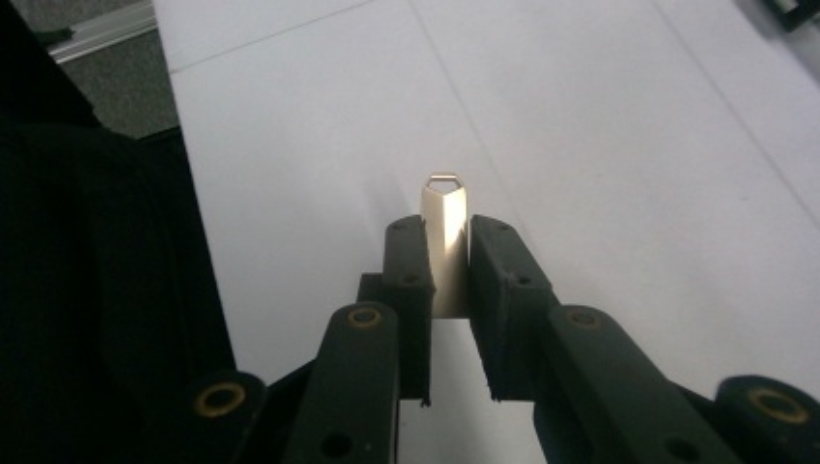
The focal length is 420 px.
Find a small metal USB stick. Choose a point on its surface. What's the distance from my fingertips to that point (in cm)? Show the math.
Where the fingertips would meet: at (442, 256), depth ≈ 11.2 cm
Small metal USB stick: at (445, 227), depth ≈ 9.3 cm
Forward = object depth − fingertip depth = 9.3 − 11.2 = -1.9 cm
Right of the fingertips ≈ -0.1 cm
Down from the fingertips ≈ -0.8 cm
Total distance = √(forward² + right² + down²) = √((-1.9)² + (-0.1)² + (-0.8)²) = 2.1 cm
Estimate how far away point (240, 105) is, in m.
0.171
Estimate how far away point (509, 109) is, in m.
0.163
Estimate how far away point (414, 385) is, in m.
0.073
